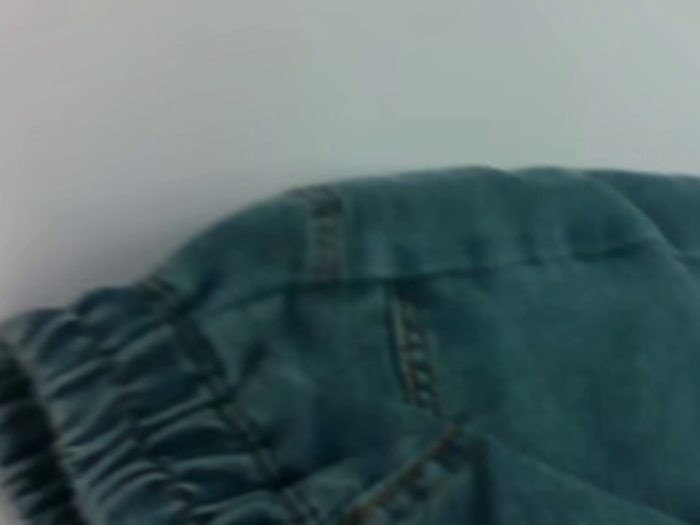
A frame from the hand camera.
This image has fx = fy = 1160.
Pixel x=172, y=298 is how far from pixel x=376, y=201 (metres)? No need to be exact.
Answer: ~0.08 m
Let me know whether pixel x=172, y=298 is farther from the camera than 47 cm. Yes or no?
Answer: no
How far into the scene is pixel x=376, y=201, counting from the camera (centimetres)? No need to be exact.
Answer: ~32 cm
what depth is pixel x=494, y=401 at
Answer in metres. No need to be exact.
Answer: ~0.32 m
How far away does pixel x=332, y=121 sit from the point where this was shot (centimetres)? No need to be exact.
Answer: ~37 cm
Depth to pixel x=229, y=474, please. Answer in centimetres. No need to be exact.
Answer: ~25 cm
